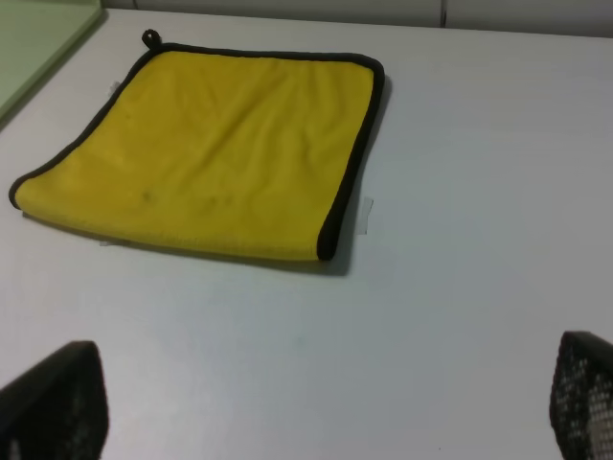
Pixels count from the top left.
Q: More than 10 inches between the camera and the surface at 141,195? Return a boolean.
A: true
Q: Straight-line distance, the surface at 14,314 to the surface at 348,34? Answer in a sentence.
A: That's roughly 17.2 inches.
Q: Camera distance of the surface at 149,427? Tell me briefly.
A: Around 15.0 inches.
Q: Estimate the distance from the camera to the surface at 348,34. Tell me briefly.
A: Roughly 25.6 inches from the viewpoint.
Q: Please give distance of the surface at 346,216 from the surface at 141,195. Tell me briefly.
A: approx 6.8 inches
Q: The surface at 346,216: more than 8 inches from the lens or not? Return a boolean.
A: true
